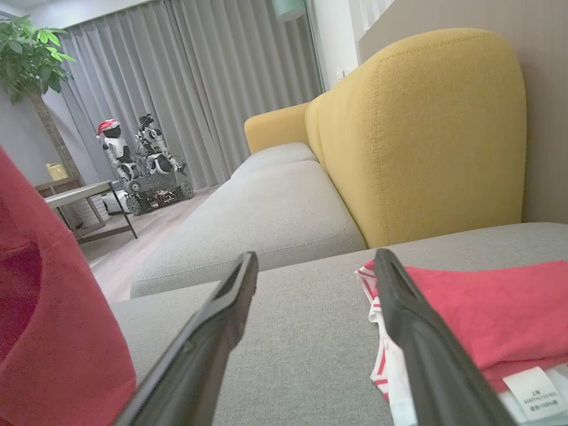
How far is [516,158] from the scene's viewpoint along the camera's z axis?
503mm

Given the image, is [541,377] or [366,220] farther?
[366,220]

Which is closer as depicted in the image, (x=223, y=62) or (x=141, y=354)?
(x=141, y=354)

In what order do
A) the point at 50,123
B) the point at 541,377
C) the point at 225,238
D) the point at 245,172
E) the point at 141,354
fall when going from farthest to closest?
the point at 50,123, the point at 245,172, the point at 225,238, the point at 141,354, the point at 541,377

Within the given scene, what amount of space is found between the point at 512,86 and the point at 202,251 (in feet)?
2.262

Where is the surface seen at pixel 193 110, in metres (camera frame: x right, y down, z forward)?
(-1.070, -1.216, 3.711)

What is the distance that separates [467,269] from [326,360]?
20.6 centimetres

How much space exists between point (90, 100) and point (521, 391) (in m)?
4.495

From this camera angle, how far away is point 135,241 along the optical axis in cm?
231.5

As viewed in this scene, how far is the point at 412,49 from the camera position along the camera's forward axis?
0.492 metres

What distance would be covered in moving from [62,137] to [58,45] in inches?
34.77

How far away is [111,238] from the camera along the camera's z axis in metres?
2.584

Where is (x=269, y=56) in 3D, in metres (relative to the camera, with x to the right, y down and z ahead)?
(-0.157, -1.794, 3.516)

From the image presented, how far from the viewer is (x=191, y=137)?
149.51 inches

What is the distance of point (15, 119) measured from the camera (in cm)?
286.9

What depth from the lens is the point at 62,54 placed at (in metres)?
3.069

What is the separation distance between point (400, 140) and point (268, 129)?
2523mm

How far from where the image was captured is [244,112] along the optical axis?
3.703 meters

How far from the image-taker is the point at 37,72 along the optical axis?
9.496 ft

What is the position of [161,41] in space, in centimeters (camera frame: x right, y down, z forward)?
(-135.0, -190.9, 349.6)

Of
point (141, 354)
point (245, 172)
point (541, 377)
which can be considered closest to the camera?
point (541, 377)

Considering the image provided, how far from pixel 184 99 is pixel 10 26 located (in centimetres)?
159.6

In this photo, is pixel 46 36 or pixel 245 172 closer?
pixel 245 172
